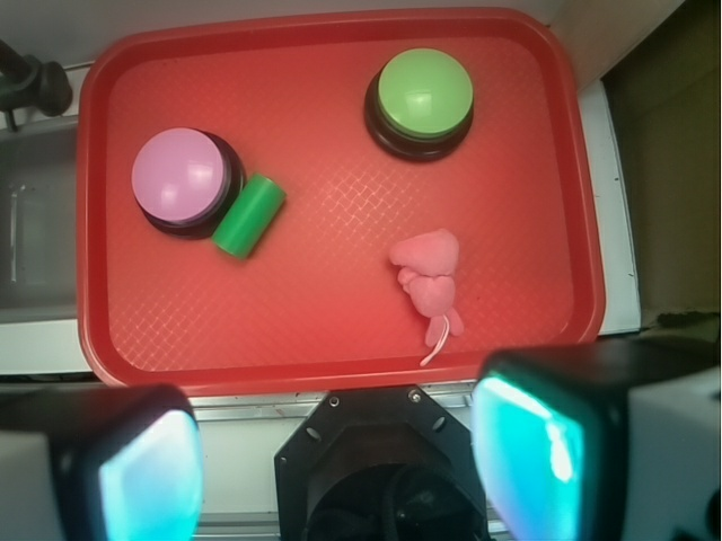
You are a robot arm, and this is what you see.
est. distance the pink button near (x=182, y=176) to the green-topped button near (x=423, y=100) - 18.5 centimeters.
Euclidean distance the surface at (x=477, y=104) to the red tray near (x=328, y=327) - 22.3 centimeters.
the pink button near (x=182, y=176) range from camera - 26.2 centimeters.
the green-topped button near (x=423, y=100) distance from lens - 27.3 centimeters.
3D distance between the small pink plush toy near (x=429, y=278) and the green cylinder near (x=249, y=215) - 13.7 centimeters.
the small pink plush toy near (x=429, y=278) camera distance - 26.6 centimeters.
